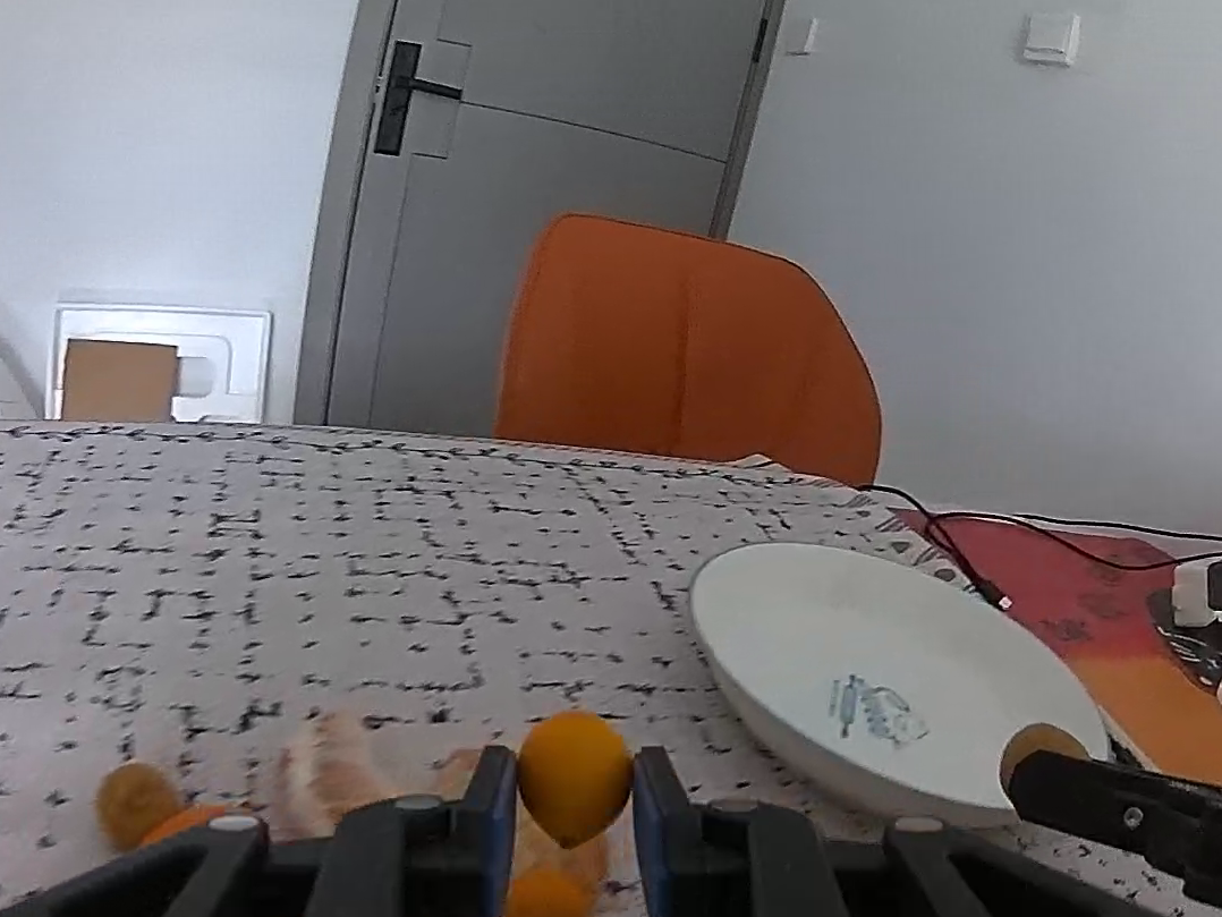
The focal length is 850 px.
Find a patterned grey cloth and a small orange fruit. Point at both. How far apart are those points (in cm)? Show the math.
Patterned grey cloth: pixel (42, 604), depth ~ 30.0 cm
Small orange fruit: pixel (571, 763), depth ~ 13.6 cm
Offset in the image plane ~ 22.4 cm
Depth offset = 30.0 - 13.6 = 16.4 cm
Total distance = sqrt(offset in the image plane**2 + depth offset**2) = sqrt(22.4**2 + 16.4**2) = 27.8 cm
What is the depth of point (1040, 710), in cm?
36.3
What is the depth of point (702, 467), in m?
0.62
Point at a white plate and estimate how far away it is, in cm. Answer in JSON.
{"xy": [892, 687], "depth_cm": 38.9}
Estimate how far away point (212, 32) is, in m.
1.26
